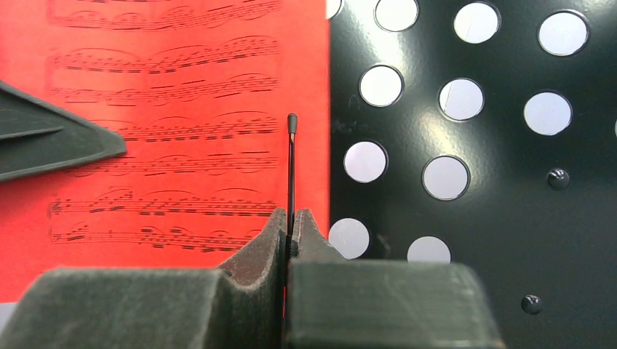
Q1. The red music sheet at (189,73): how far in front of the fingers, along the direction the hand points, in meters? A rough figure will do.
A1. 0.10

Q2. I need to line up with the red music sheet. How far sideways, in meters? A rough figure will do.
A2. left 0.07

